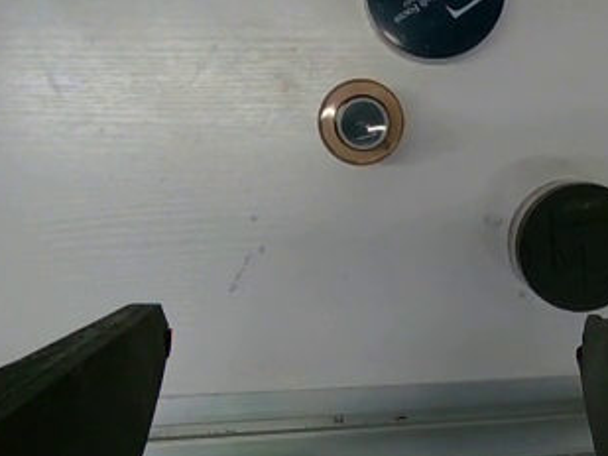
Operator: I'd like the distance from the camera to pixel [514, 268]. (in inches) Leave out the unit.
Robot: 14.7
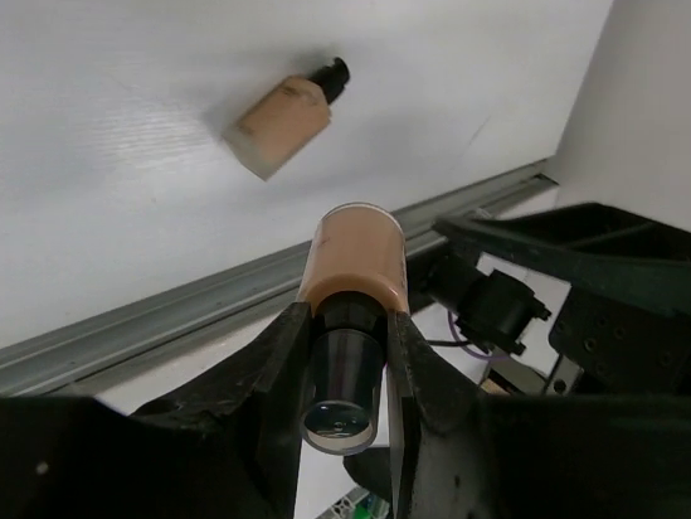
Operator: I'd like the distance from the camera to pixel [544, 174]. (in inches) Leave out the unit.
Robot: 31.2
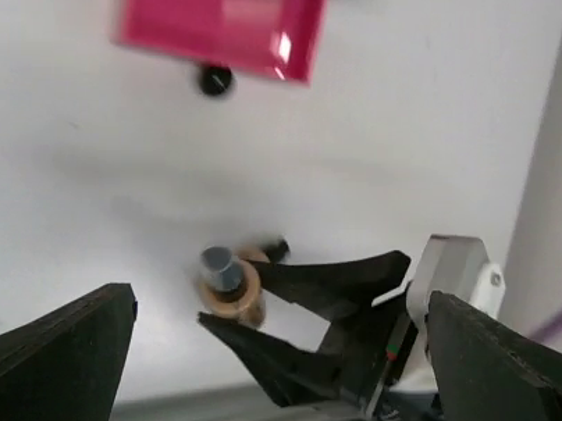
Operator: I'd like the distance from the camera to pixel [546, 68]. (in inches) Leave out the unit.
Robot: 31.3
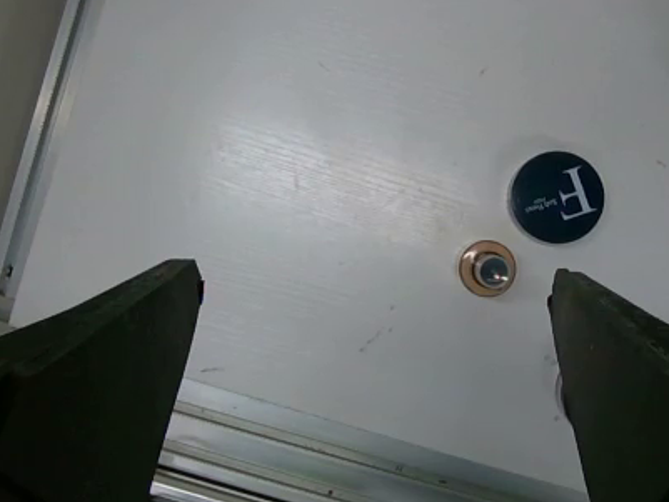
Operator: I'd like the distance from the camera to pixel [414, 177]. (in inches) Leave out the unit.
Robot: 18.4
